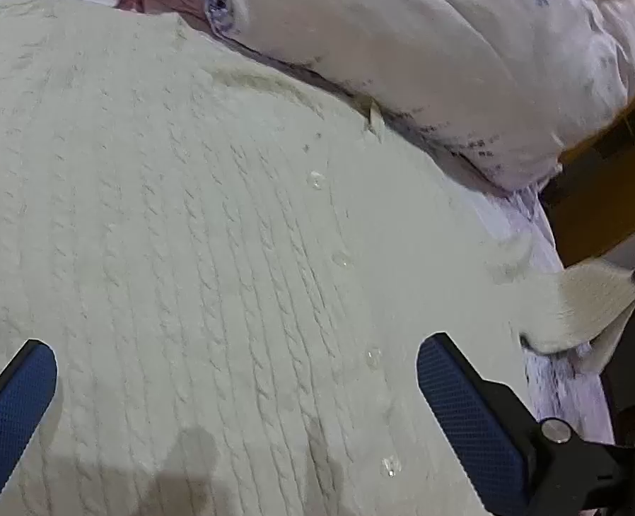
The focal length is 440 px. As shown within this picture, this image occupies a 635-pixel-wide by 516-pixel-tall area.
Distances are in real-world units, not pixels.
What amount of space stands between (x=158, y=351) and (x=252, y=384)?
0.041 meters

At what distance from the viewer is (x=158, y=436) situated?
133 millimetres

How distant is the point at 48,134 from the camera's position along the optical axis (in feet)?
0.511

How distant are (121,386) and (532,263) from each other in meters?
0.544

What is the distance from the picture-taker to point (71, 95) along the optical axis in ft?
0.570

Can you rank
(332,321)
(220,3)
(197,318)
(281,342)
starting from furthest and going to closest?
(220,3) > (332,321) > (281,342) > (197,318)

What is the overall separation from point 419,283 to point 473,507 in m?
0.157

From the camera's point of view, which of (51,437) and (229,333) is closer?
(51,437)

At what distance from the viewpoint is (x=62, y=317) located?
0.129 meters

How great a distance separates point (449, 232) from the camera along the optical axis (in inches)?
14.52

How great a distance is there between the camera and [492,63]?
337 millimetres

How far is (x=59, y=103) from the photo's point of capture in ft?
0.546

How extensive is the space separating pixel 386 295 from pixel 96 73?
0.206 meters

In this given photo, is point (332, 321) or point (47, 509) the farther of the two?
point (332, 321)

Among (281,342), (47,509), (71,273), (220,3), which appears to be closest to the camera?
(47,509)

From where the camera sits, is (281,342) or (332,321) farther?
(332,321)

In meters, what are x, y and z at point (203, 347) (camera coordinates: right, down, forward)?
(-0.043, 0.035, 0.162)

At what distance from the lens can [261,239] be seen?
0.697ft

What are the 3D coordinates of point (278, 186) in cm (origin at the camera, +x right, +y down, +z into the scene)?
(-2.1, -4.0, 24.1)

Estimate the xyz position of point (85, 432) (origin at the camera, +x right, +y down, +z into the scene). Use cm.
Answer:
(-7.1, 5.8, 11.7)

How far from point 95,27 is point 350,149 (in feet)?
0.654

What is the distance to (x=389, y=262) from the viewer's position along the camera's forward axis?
279mm

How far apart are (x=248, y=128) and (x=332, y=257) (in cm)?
9.3
